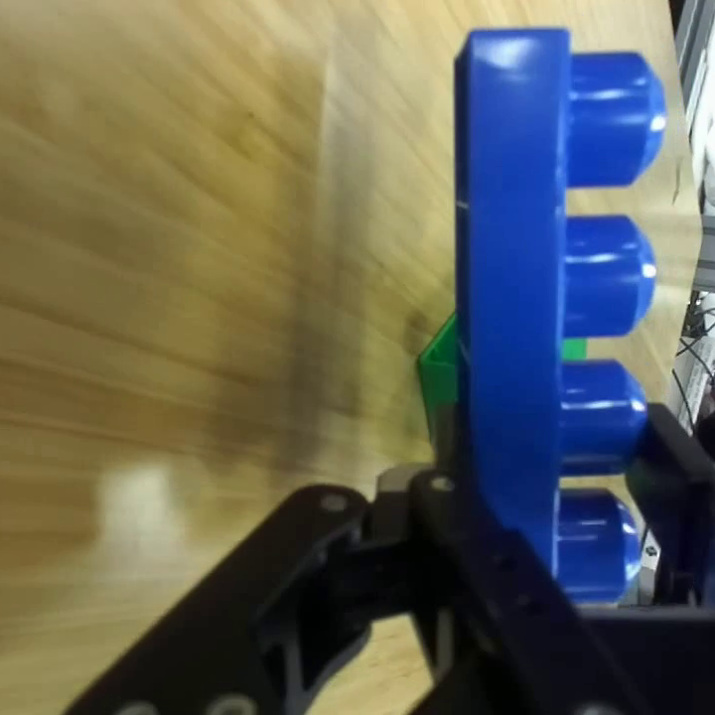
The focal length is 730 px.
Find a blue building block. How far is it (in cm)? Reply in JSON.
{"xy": [557, 110], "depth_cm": 12.6}
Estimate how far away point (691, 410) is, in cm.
80.9
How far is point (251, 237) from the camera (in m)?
0.132
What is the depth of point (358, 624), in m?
0.119
